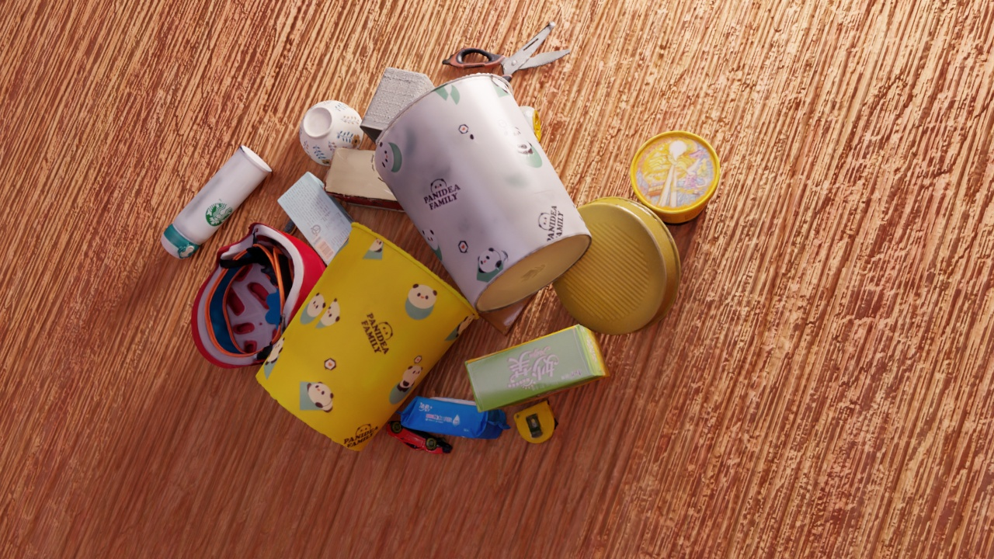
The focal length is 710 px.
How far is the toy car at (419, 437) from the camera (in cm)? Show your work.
Edges: (387, 427), (450, 452)
True size: about 10.4 cm
Apparent size = sqrt((450 - 387)^2 + (452 - 427)^2) = 68 px
Depth = focal length * true size / apparent size = 710 * 10.4 / 68 = 108.6 cm
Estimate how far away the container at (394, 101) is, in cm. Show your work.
Edges: (362, 130), (423, 74)
True size: about 13.7 cm
Apparent size = sqrt((423 - 362)^2 + (130 - 74)^2) = 83 px
Depth = focal length * true size / apparent size = 710 * 13.7 / 83 = 117.2 cm
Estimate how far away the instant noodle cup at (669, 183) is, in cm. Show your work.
Edges: (674, 130), (674, 224)
True size: about 13.4 cm
Apparent size = 224 - 130 = 94 px
Depth = focal length * true size / apparent size = 710 * 13.4 / 94 = 101.2 cm
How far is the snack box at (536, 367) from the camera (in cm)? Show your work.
Edges: (471, 389), (599, 348)
True size: about 18.3 cm
Apparent size = sqrt((599 - 471)^2 + (389 - 348)^2) = 134 px
Depth = focal length * true size / apparent size = 710 * 18.3 / 134 = 97.0 cm
